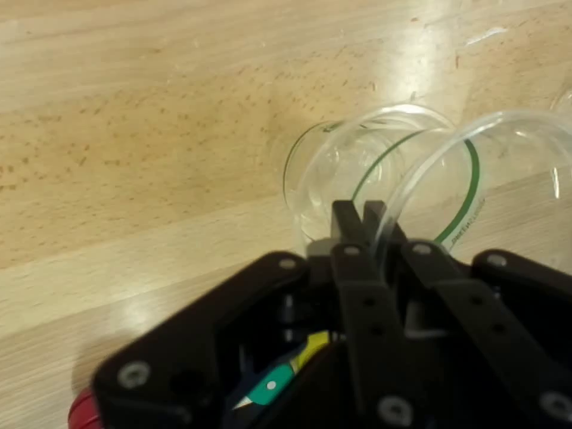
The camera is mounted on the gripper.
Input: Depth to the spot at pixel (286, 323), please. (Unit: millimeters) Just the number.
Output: 115
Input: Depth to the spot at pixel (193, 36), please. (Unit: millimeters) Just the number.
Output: 250
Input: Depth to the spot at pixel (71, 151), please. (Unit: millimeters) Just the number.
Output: 250
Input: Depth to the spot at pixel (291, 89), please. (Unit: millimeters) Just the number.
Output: 276
